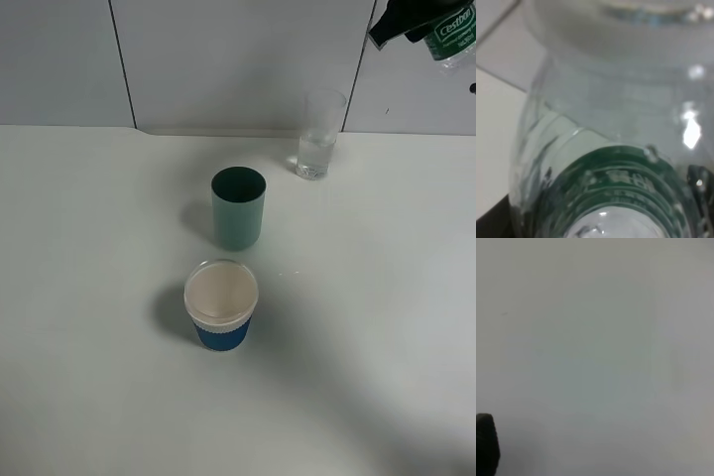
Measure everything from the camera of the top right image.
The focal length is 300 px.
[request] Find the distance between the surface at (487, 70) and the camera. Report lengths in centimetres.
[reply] Around 36.4 cm.
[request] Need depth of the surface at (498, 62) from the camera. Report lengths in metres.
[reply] Approximately 0.371 m.
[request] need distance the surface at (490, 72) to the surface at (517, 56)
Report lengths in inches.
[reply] It comes to 1.5 in.
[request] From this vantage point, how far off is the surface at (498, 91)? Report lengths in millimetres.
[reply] The surface at (498, 91) sits about 362 mm away.
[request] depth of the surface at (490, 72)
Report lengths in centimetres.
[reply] The surface at (490, 72) sits about 36.7 cm away.
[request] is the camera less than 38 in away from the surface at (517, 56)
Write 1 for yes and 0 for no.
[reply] 1
